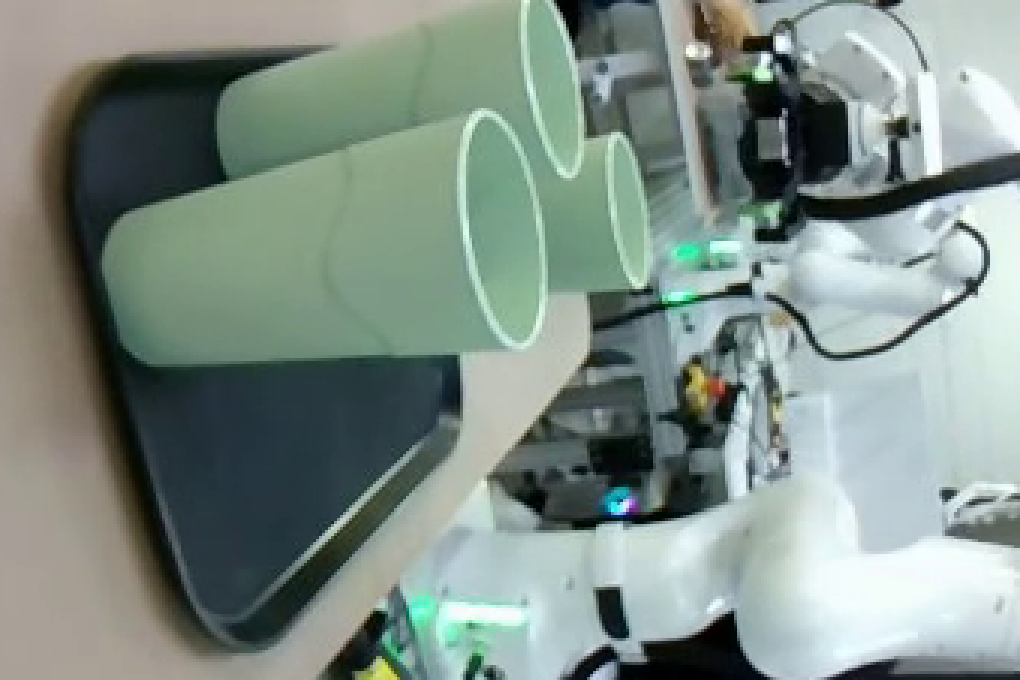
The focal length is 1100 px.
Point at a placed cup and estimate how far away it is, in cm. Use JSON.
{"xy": [401, 242], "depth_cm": 35.4}
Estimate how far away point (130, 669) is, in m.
0.400
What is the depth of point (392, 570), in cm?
61.4
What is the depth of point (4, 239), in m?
0.366
